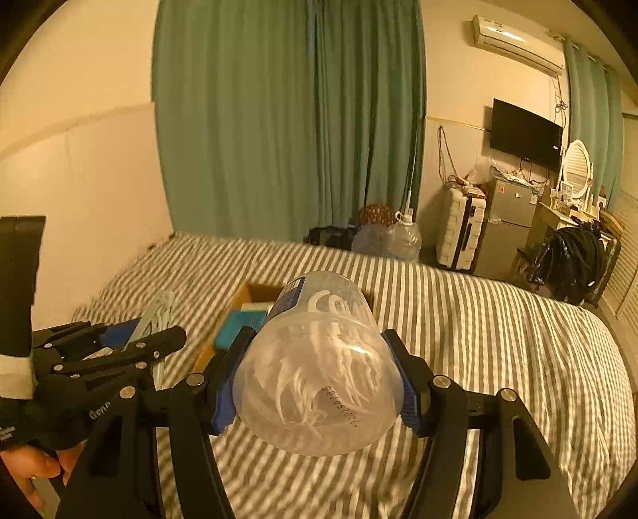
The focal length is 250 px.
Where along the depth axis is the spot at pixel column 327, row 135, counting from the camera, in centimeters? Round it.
193
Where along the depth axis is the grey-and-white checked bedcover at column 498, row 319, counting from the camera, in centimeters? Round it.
39
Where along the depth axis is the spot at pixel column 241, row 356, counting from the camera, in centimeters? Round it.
9
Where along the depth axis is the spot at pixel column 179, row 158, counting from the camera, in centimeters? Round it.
76
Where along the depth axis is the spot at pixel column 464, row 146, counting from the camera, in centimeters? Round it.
156
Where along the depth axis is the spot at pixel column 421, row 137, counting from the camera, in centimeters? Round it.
169
